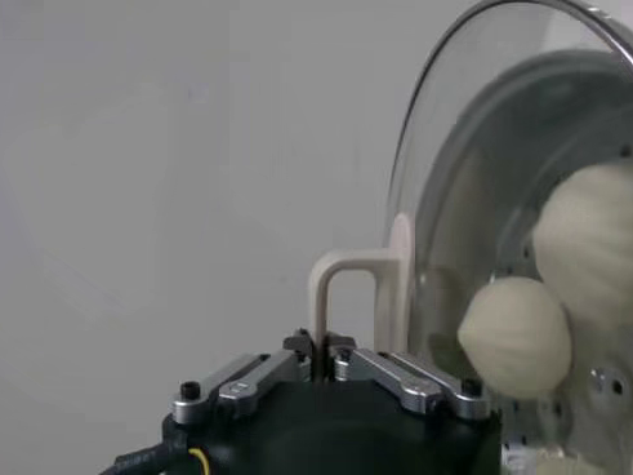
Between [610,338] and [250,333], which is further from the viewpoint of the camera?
[250,333]

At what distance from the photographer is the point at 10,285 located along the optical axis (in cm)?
52.4

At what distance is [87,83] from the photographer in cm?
50.3

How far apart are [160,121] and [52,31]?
165 millimetres

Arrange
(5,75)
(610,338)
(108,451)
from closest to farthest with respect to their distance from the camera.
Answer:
(610,338), (5,75), (108,451)

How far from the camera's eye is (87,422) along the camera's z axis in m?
0.553

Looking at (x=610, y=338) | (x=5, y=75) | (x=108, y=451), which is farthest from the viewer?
(x=108, y=451)

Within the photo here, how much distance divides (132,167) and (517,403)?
47.7 centimetres

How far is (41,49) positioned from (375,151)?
427mm

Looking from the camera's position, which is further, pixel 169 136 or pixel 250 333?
pixel 250 333

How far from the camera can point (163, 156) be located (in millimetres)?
521

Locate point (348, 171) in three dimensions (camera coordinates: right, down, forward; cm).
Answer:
(4.0, -8.5, 54.6)

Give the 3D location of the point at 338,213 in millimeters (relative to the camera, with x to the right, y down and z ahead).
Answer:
(27, -31, 551)

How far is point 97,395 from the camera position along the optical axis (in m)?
0.549

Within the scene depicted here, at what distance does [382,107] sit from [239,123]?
18.1 cm

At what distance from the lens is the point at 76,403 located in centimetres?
54.8

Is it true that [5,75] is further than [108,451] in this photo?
No

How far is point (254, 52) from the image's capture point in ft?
1.698

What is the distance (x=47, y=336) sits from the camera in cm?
53.6

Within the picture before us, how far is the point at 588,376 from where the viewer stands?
0.243 meters

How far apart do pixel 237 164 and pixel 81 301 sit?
27.0cm

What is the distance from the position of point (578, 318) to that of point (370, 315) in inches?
13.18

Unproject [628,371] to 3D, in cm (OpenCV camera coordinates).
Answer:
(15.7, 6.7, 21.9)
